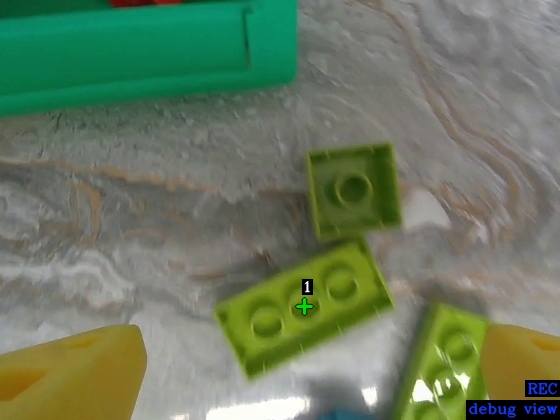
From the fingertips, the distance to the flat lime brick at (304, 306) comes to 6.0 centimeters.
